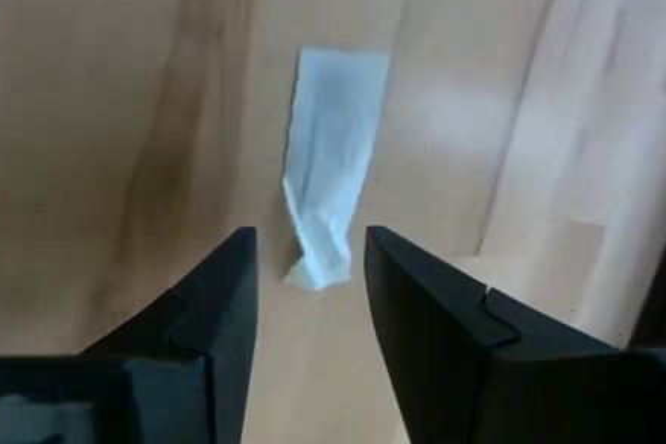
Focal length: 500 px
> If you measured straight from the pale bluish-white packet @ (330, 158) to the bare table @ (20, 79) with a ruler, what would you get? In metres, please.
It comes to 0.069 metres.
